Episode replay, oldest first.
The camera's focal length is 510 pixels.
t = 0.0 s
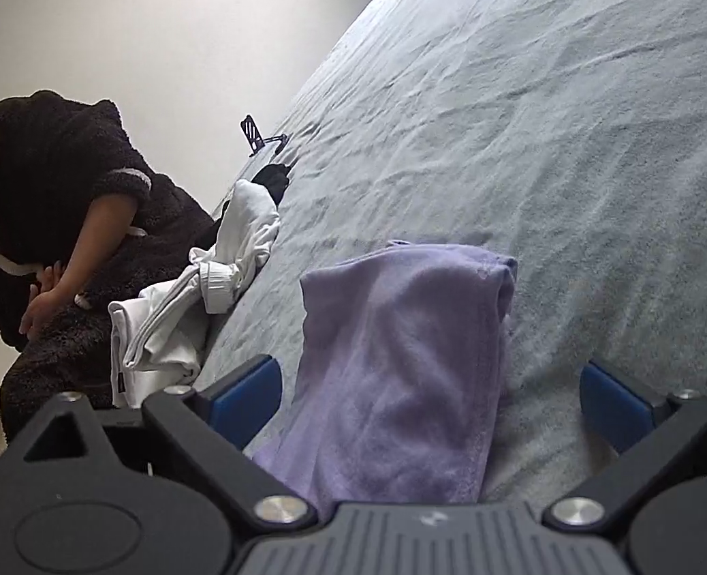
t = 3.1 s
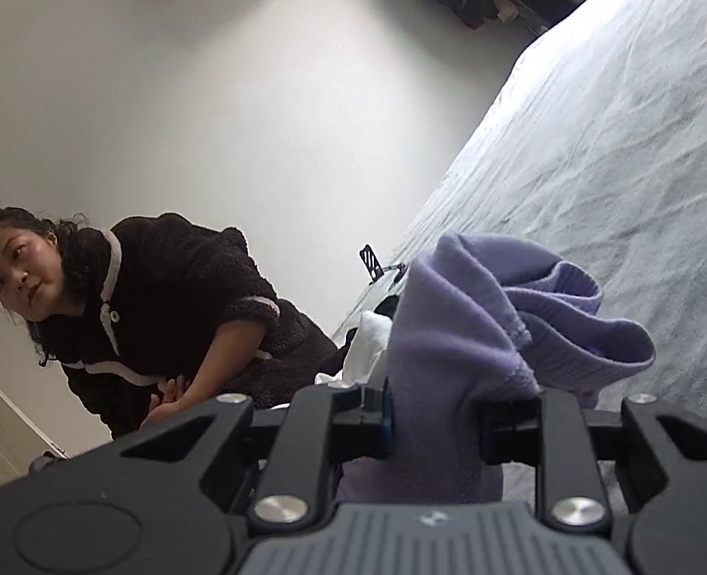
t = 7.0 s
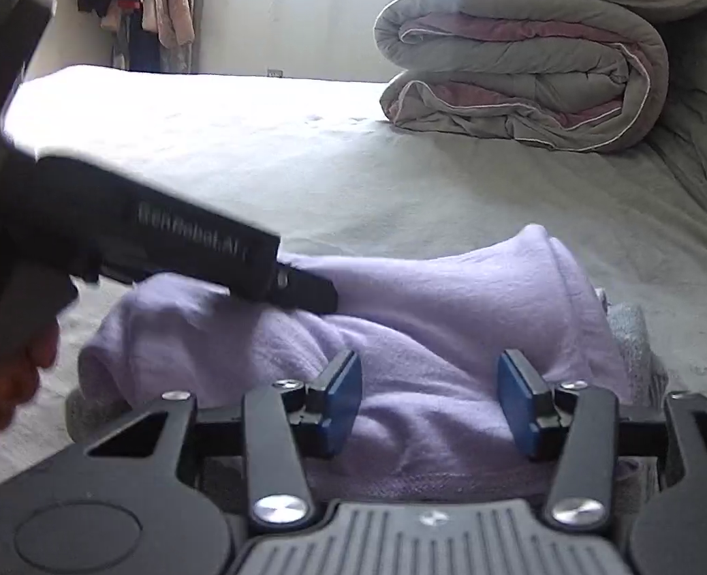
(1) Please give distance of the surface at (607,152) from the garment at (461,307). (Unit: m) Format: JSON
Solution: {"answer_m": 0.701}
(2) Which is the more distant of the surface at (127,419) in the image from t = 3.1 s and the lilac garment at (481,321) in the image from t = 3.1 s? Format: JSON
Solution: {"answer": "surface at (127,419) in the image from t = 3.1 s"}
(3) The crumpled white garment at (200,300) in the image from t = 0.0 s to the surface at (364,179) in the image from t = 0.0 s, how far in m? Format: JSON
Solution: {"answer_m": 0.278}
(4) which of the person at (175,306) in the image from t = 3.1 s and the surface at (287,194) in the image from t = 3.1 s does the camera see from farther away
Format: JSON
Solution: {"answer": "surface at (287,194) in the image from t = 3.1 s"}
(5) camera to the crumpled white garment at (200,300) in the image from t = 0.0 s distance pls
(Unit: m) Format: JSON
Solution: {"answer_m": 0.604}
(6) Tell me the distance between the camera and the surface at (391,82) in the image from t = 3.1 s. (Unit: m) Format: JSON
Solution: {"answer_m": 2.276}
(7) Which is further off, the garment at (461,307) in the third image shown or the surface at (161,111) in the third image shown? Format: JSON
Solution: {"answer": "surface at (161,111) in the third image shown"}
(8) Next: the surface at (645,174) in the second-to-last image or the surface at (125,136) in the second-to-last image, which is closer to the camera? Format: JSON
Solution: {"answer": "surface at (645,174) in the second-to-last image"}
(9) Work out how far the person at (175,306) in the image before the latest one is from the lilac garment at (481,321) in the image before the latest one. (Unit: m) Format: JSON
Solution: {"answer_m": 0.821}
